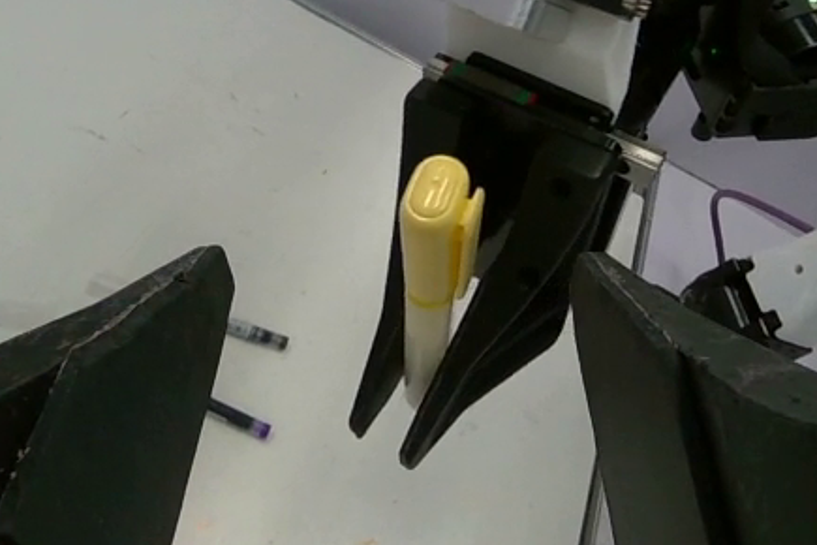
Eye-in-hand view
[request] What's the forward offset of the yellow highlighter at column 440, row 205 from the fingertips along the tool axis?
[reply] 1.0 in
